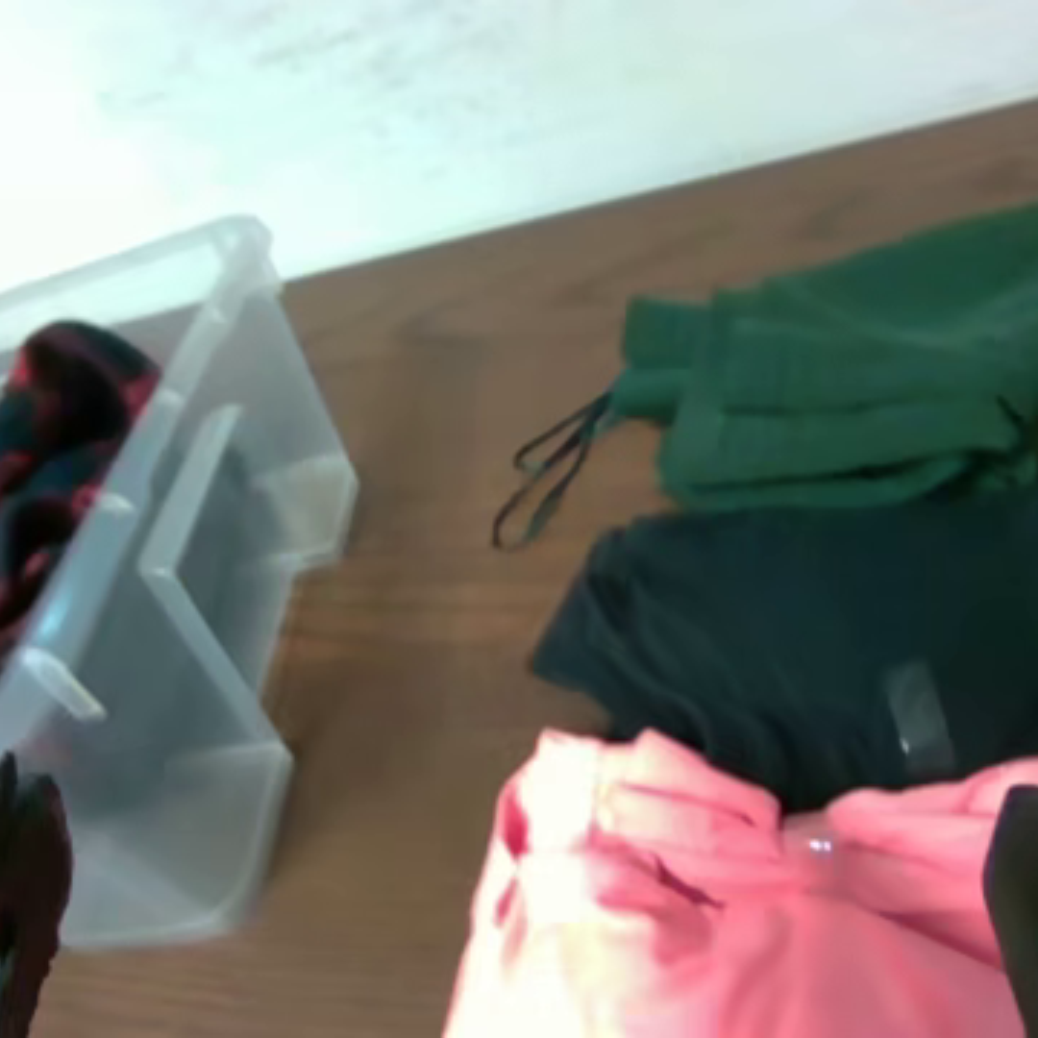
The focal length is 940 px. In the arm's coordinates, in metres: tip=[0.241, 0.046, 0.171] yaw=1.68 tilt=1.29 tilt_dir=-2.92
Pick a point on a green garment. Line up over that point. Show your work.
Green garment: at (863, 384)
Where the gripper would land: below the image
Error right in the image ~ 0.072 m
Error up in the image ~ 0.207 m
Image right, in the arm's axes = (cos(yaw), sin(yaw)) = (cos(1.68), sin(1.68)) = (-0.109, 0.994)
Image up, in the arm's axes = (-sin(yaw), cos(yaw)) = (-0.994, -0.109)
Move = error right * image right + error up * image up = 0.072 * (-0.109, 0.994) + 0.207 * (-0.994, -0.109) = (-0.214, 0.049) m
Goal = tip + move = (0.241, 0.046) + (-0.214, 0.049) = (0.027, 0.095) m
Length of the move = sqrt((-0.214)**2 + 0.049**2) = 0.220 m
Already lined up (within 0.02 m)? 0.220 >= 0.02, so no
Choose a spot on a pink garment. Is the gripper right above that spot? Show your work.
Pink garment: at (679, 918)
Where the gripper would land: below the image
Error right in the image ~ -0.014 m
Error up in the image ~ 0.057 m
Image right, in the arm's axes = (cos(yaw), sin(yaw)) = (cos(1.68), sin(1.68)) = (-0.109, 0.994)
Image up, in the arm's axes = (-sin(yaw), cos(yaw)) = (-0.994, -0.109)
Move = error right * image right + error up * image up = -0.014 * (-0.109, 0.994) + 0.057 * (-0.994, -0.109) = (-0.055, -0.020) m
Goal = tip + move = (0.241, 0.046) + (-0.055, -0.020) = (0.186, 0.026) m
Length of the move = sqrt((-0.055)**2 + (-0.020)**2) = 0.059 m
Lined up (within 0.02 m)? 0.059 >= 0.02, so no
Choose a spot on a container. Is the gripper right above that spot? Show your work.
Container: at (119, 707)
Where the gripper would land: below the image
Error right in the image ~ -0.153 m
Error up in the image ~ 0.110 m
Image right, in the arm's axes = (cos(yaw), sin(yaw)) = (cos(1.68), sin(1.68)) = (-0.109, 0.994)
Image up, in the arm's axes = (-sin(yaw), cos(yaw)) = (-0.994, -0.109)
Move = error right * image right + error up * image up = -0.153 * (-0.109, 0.994) + 0.110 * (-0.994, -0.109) = (-0.093, -0.164) m
Goal = tip + move = (0.241, 0.046) + (-0.093, -0.164) = (0.148, -0.118) m
Length of the move = sqrt((-0.093)**2 + (-0.164)**2) = 0.189 m
Lined up (within 0.02 m)? 0.189 >= 0.02, so no
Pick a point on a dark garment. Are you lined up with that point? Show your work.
Dark garment: at (883, 647)
Where the gripper would land: below the image
Error right in the image ~ 0.053 m
Error up in the image ~ 0.125 m
Image right, in the arm's axes = (cos(yaw), sin(yaw)) = (cos(1.68), sin(1.68)) = (-0.109, 0.994)
Image up, in the arm's axes = (-sin(yaw), cos(yaw)) = (-0.994, -0.109)
Move = error right * image right + error up * image up = 0.053 * (-0.109, 0.994) + 0.125 * (-0.994, -0.109) = (-0.130, 0.039) m
Goal = tip + move = (0.241, 0.046) + (-0.130, 0.039) = (0.111, 0.085) m
Length of the move = sqrt((-0.130)**2 + 0.039**2) = 0.136 m
Lined up (within 0.02 m)? 0.136 >= 0.02, so no
